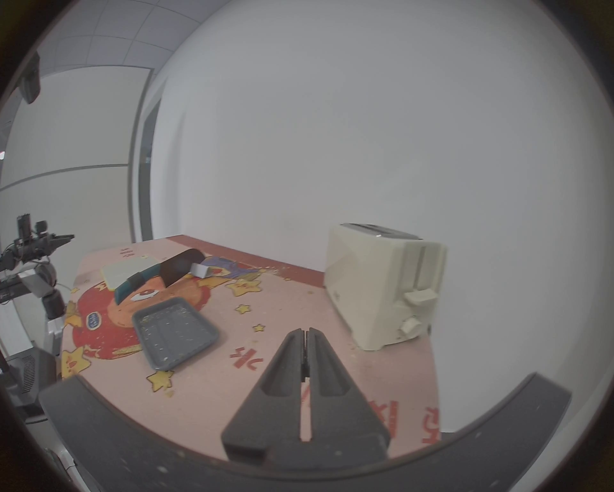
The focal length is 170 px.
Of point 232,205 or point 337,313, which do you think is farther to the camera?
point 232,205

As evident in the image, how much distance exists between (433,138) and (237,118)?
684 mm

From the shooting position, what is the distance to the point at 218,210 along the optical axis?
670 millimetres

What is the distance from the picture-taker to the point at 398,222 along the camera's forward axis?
1.219ft

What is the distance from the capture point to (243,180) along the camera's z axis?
57.3 centimetres

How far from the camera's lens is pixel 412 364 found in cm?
17.3

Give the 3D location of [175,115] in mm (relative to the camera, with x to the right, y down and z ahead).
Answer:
(-948, -934, 802)

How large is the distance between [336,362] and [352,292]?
19.9 cm

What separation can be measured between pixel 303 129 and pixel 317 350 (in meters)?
0.539

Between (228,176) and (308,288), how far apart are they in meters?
0.546

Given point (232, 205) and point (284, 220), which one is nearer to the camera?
point (284, 220)

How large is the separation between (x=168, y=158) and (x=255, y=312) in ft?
4.290

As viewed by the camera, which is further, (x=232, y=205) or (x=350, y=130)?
(x=232, y=205)

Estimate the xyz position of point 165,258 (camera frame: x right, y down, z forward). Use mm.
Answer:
(-511, 46, 488)

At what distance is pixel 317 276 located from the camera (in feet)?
1.512

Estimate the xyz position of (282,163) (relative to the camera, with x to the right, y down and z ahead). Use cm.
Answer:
(-7.4, -25.6, 48.8)

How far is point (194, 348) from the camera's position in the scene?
16.9 cm

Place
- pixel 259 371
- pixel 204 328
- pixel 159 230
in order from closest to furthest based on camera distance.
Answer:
pixel 259 371
pixel 204 328
pixel 159 230

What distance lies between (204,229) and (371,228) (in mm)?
784

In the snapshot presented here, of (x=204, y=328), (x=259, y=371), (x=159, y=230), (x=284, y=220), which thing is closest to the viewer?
(x=259, y=371)

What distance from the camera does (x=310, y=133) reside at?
1.410ft

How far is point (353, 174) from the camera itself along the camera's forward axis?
40.1cm

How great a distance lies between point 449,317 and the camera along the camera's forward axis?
1.087ft
